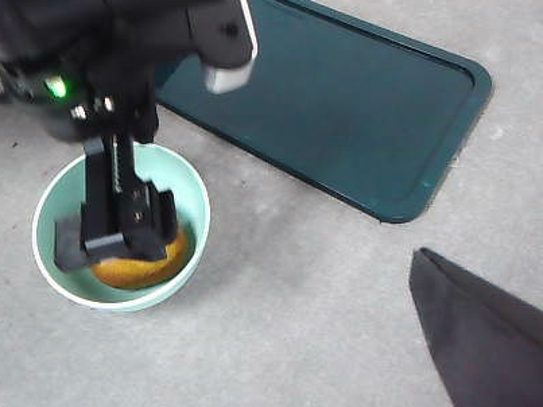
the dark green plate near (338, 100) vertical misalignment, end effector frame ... 0.09 metres down
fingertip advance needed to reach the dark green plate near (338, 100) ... 0.36 metres
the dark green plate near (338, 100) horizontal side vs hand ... Right
